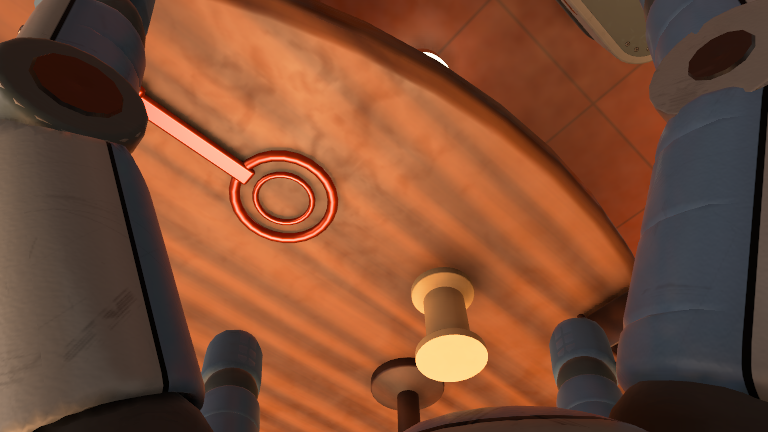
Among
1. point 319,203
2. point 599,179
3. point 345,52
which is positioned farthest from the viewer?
point 599,179

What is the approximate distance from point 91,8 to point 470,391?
0.62 m

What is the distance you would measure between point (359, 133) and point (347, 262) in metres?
0.14

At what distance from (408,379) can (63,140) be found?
1.842 feet

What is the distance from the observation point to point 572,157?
1.27 meters

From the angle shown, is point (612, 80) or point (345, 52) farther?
point (612, 80)

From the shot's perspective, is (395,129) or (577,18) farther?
(577,18)

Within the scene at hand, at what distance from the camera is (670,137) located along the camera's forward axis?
70 mm

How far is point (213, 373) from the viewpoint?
6.77 inches

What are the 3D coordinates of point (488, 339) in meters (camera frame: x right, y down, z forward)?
(0.120, 0.142, 0.571)

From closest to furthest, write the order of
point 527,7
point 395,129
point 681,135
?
point 681,135
point 395,129
point 527,7

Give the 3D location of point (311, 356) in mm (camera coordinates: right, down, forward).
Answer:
(-86, 166, 587)

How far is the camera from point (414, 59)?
15.74 inches

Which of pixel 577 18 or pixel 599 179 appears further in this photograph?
pixel 599 179

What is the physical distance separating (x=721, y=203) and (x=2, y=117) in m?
0.09

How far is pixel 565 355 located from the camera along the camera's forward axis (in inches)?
6.83

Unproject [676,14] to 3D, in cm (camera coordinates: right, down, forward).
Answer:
(5.0, -3.5, 8.5)

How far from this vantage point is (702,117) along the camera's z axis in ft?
0.21

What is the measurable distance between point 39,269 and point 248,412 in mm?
116

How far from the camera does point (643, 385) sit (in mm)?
53

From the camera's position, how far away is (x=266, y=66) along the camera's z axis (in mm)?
391

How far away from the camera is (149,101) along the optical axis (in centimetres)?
39.7
